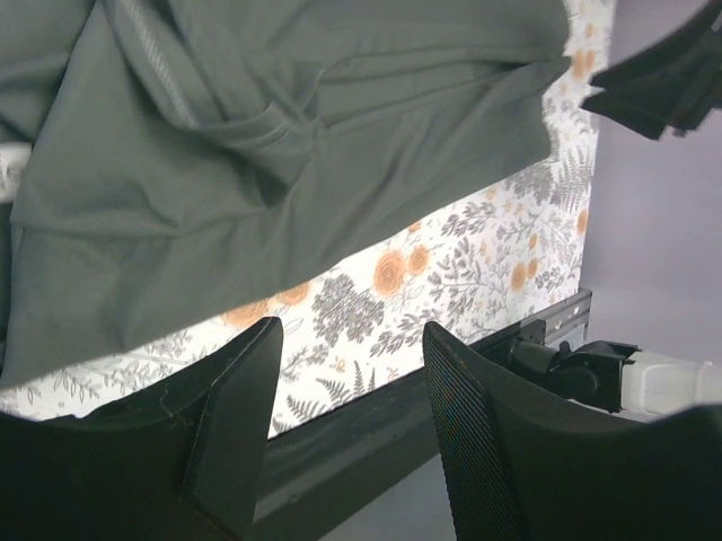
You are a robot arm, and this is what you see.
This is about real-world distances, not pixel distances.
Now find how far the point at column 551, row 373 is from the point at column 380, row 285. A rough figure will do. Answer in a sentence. The vector from the point at column 380, row 285 to the point at column 551, row 373 has a length of 28 centimeters.
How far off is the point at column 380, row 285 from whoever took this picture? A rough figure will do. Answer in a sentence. From the lens, the point at column 380, row 285 is about 39 centimeters away.
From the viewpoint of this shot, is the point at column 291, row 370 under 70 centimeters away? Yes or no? Yes.
